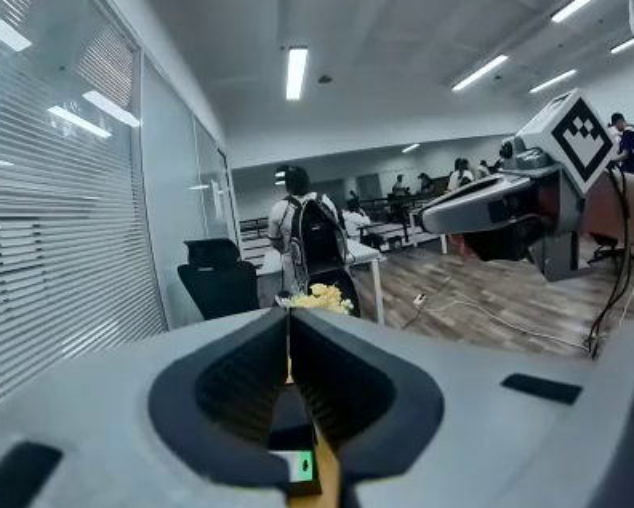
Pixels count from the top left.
Guess how far the point at 489,282 is from the lens. Tell me briefly.
Around 2.61 m.
How far away does the point at 223,244 sit from the point where this was shot? Tell me briefly.
Roughly 1.29 m from the viewpoint.
I need to know: is the point at 447,334 over 0.8 m from the camera? (Y/N)
Y.
what depth is the point at 325,29 at
Tell me briefly.
It's about 2.47 m away.
Need depth of the point at 450,88 from the camera. Tell me briefly.
Somewhere near 4.47 m.
Estimate depth: the point at 501,87. Tell me briefly.
The point at 501,87 sits about 4.59 m away.
